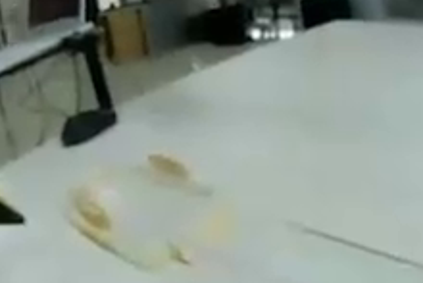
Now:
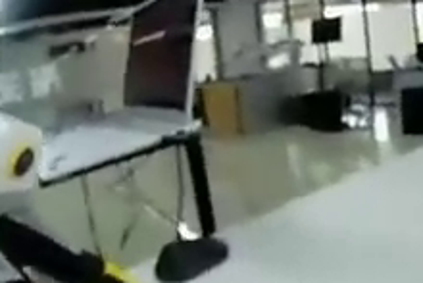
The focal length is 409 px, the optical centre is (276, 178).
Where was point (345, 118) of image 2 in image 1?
[248, 32]
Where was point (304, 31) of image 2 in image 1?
out of view
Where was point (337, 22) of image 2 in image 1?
out of view
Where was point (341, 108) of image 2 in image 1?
[243, 22]
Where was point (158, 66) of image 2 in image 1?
out of view
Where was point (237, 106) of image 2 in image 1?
[140, 28]
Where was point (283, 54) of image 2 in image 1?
out of view
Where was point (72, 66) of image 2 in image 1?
out of view
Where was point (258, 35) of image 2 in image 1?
out of view
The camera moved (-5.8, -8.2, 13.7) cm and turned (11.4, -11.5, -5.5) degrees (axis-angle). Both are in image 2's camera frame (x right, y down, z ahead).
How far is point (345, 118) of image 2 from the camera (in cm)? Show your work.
Same point in image 1: (248, 32)
Lens distortion: too large to triangulate
Depth: about 503.0 cm
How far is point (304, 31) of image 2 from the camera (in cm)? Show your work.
Same point in image 1: out of view, so can't triangulate
Depth: about 531.3 cm
